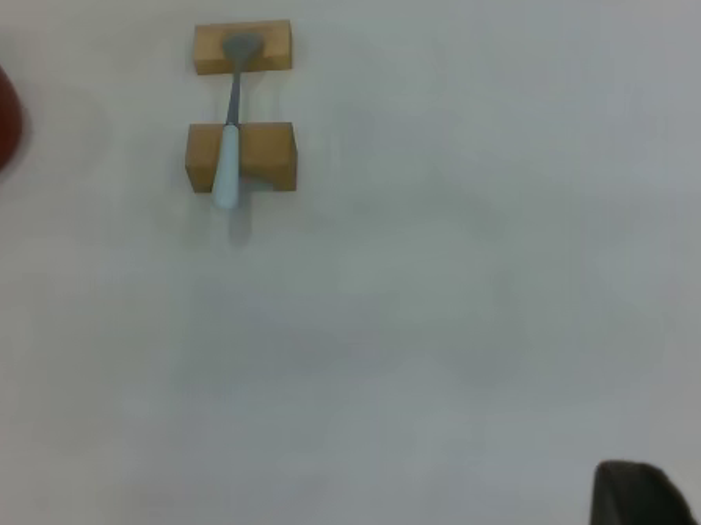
The distance from the camera to the spoon near (229, 119) is 0.58 m.
In this image, the depth of point (667, 7) is roughly 0.63 m.
In camera coordinates, point (57, 480) has a depth of 0.48 m.
Point (399, 350) lies at roughly 0.51 m from the camera.
The distance separating point (27, 256) and the spoon near (229, 119) is roughly 0.14 m.
Relative to the camera, point (27, 256) sits at a depth of 0.55 m.
Between point (374, 124) and point (621, 367), the greater distance from the camera belongs to point (374, 124).
In this image, the depth of point (544, 166) is roughly 0.57 m.
